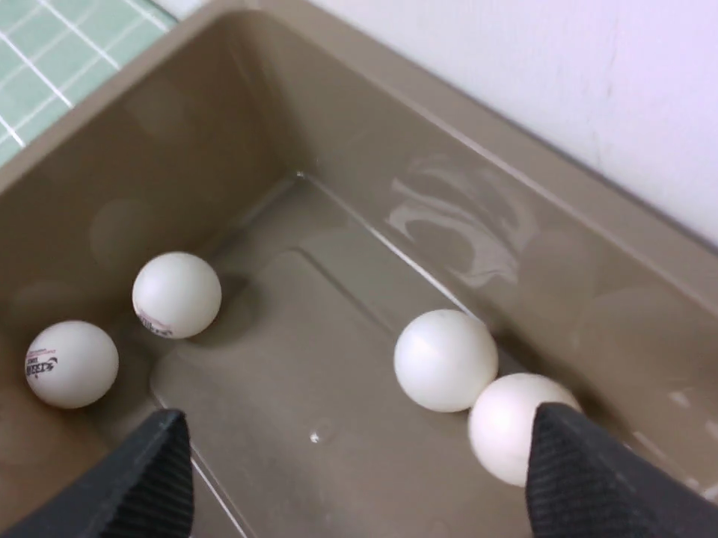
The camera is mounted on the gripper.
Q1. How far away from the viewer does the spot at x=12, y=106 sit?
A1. around 41.7 cm

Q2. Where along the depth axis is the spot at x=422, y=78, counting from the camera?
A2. around 23.3 cm

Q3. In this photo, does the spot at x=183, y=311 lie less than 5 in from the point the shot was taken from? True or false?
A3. false

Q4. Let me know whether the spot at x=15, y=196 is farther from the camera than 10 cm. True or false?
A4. true

